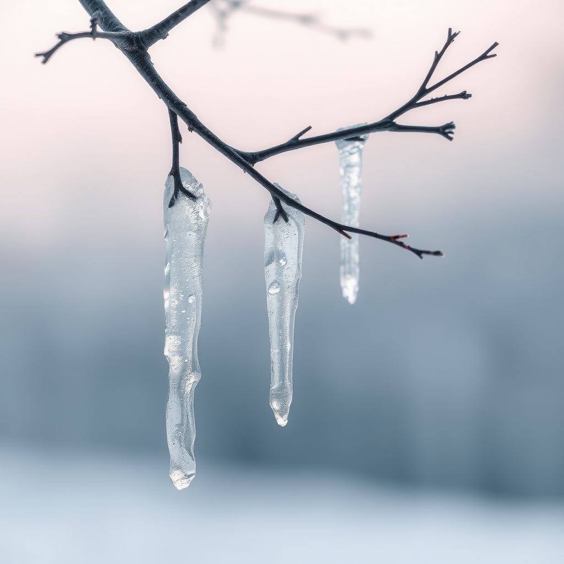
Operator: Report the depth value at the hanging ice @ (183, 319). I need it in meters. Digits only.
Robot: 0.301
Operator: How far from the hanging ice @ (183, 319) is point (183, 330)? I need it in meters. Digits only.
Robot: 0.005
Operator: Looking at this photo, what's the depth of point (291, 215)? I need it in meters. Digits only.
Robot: 0.295
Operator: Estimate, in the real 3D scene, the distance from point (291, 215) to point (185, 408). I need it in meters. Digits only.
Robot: 0.083
